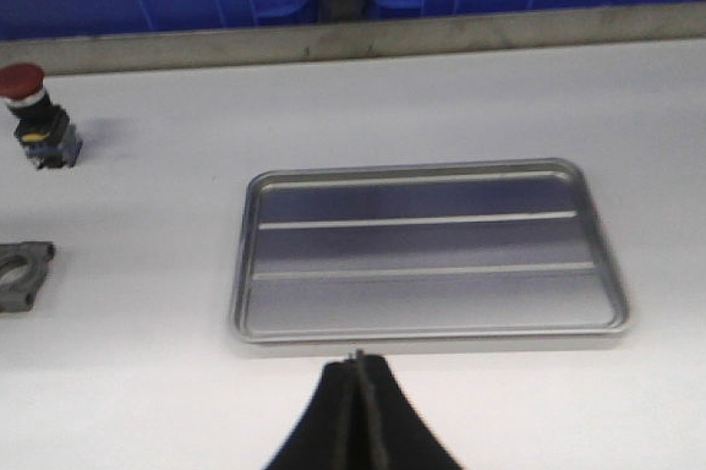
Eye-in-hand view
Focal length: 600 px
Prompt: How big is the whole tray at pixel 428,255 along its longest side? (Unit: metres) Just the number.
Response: 0.234

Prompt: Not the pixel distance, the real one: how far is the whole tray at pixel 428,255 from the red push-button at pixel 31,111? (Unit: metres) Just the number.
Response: 0.296

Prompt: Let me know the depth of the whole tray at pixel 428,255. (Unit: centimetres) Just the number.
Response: 38.1

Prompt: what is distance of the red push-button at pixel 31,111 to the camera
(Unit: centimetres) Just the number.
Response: 42.6

